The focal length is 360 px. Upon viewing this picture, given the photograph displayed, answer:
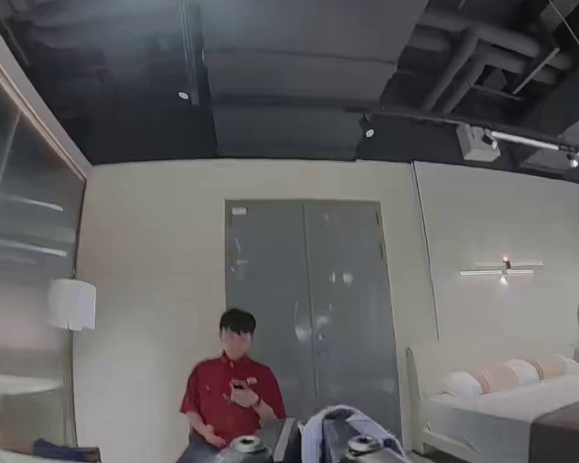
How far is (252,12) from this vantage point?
187.1 cm

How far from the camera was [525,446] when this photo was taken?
1.303m

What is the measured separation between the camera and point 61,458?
1.261 metres

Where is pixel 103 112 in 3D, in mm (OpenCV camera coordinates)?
(-2057, -1365, 3559)

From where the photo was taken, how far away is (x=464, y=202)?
11.447ft

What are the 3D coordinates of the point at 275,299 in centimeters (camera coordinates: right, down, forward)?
(-11.7, 56.6, 298.3)

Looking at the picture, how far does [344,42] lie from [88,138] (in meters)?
2.795

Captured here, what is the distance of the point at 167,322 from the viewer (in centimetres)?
278.9

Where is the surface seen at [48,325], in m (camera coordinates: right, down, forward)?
(-1.854, 0.652, 2.291)

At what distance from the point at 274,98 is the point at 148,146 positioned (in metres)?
1.496

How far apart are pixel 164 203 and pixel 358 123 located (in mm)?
1835

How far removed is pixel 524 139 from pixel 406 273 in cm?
171.7

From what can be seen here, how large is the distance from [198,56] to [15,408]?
254.2 centimetres

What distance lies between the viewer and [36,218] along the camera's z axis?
2314mm

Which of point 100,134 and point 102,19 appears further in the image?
point 100,134

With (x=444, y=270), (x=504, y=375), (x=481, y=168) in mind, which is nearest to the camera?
(x=504, y=375)

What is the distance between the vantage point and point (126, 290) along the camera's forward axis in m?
2.858

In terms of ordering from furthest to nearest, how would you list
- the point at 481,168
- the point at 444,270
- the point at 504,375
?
1. the point at 481,168
2. the point at 444,270
3. the point at 504,375

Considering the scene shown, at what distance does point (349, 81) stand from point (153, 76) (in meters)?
2.124

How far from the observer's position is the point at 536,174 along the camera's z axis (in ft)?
12.530

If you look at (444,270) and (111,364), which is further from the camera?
(444,270)

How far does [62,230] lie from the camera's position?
107.53 inches

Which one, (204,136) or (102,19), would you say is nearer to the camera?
(102,19)
